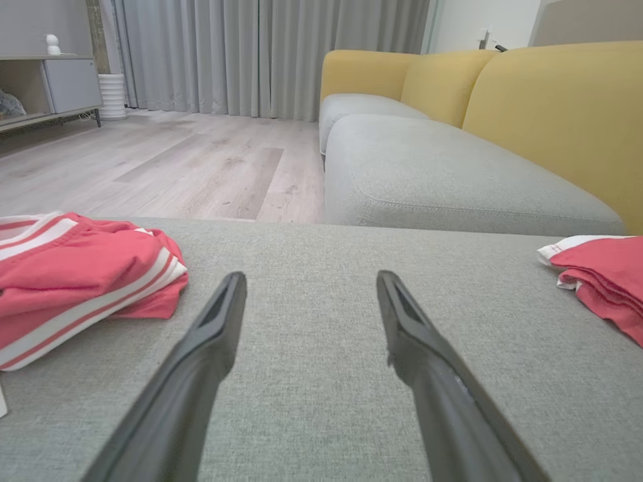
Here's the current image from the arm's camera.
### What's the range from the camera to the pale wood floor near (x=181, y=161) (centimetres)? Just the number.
187

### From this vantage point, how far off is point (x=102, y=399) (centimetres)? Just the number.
16

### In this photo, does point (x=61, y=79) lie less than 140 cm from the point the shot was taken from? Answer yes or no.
no

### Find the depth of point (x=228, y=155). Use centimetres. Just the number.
205

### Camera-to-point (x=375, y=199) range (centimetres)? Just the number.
62

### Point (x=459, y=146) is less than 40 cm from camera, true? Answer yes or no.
no

